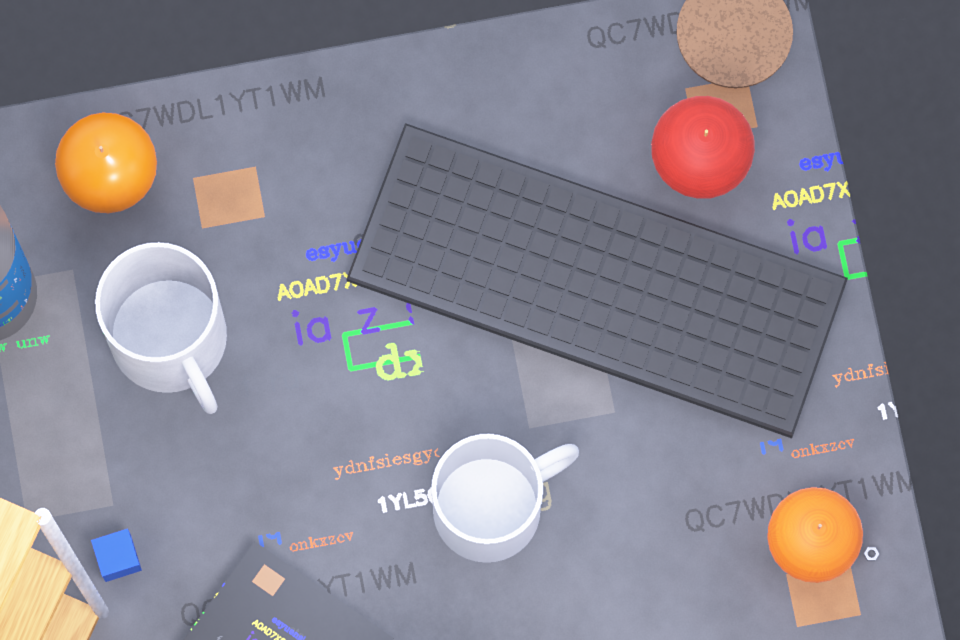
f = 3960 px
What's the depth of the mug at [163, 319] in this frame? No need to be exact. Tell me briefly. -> Looks like 301 cm.
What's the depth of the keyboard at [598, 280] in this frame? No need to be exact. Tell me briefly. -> Looks like 300 cm.
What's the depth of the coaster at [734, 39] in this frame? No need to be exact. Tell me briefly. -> Looks like 306 cm.
